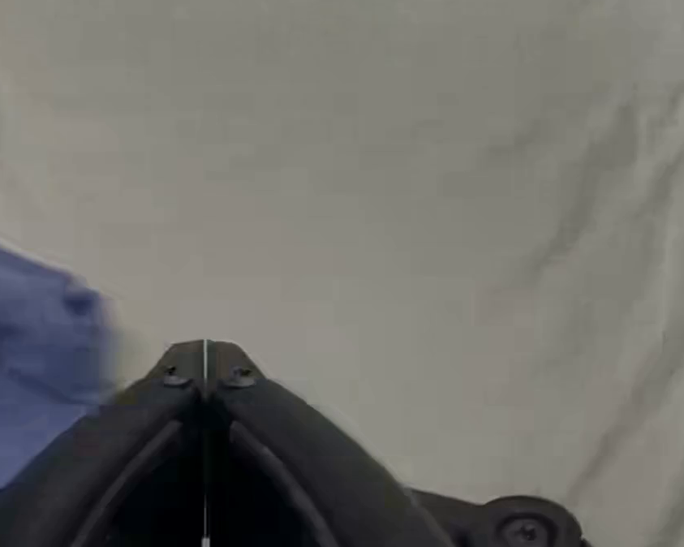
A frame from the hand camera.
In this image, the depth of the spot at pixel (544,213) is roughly 27.0 centimetres.
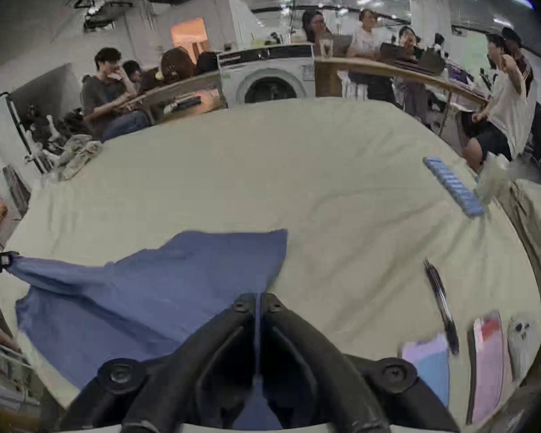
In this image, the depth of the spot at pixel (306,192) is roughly 33.3 centimetres.
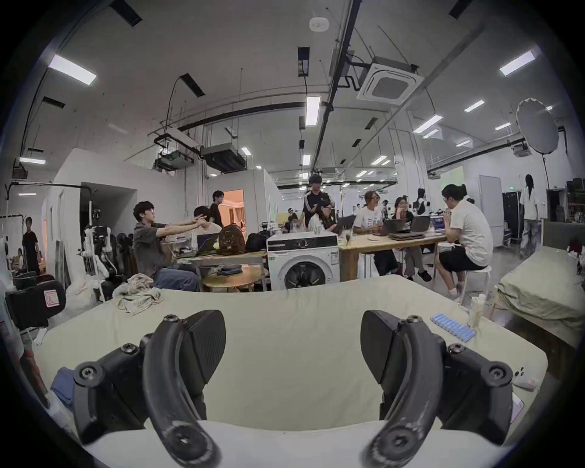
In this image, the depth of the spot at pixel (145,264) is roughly 127.8 centimetres.
